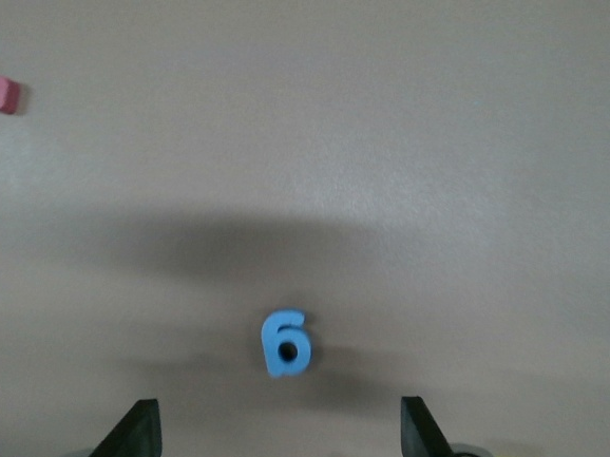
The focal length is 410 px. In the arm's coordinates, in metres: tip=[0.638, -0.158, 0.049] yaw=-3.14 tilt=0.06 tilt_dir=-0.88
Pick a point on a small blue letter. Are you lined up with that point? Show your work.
Small blue letter: pixel (286, 340)
Spot straight below the gripper: (289, 366)
Error right in the image ≈ -0.001 m
Error up in the image ≈ 0.013 m
Image right, in the arm's axes = (cos(yaw), sin(yaw)) = (cos(-3.14), sin(-3.14)) = (-1.000, -0.002)
Image up, in the arm's axes = (-sin(yaw), cos(yaw)) = (0.002, -1.000)
Move = error right × image right + error up × image up = -0.001 × (-1.000, -0.002) + 0.013 × (0.002, -1.000) = (0.001, -0.013) m
Goal = tip + move = (0.638, -0.158) + (0.001, -0.013) = (0.639, -0.171) m
Distance to move = √(0.001² + (-0.013)²) = 0.013 m
Lined up (within 0.02 m)? 0.013 < 0.02, so yes
